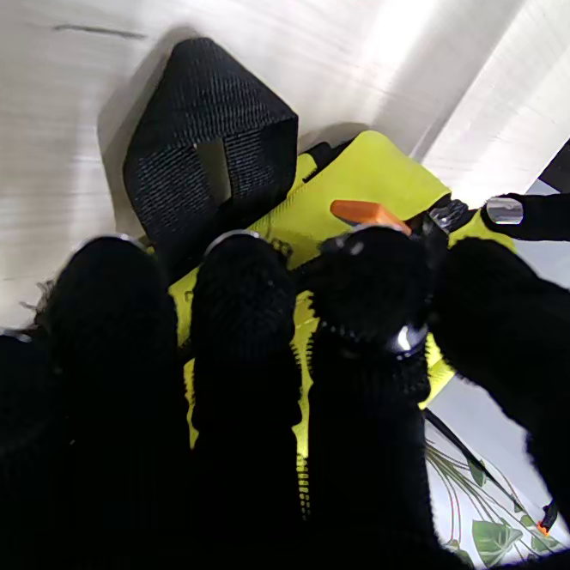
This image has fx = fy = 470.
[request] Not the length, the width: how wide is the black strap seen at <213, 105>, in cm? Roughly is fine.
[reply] Just about 5 cm.
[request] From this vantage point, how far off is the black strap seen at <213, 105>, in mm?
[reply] I'd estimate 120 mm.
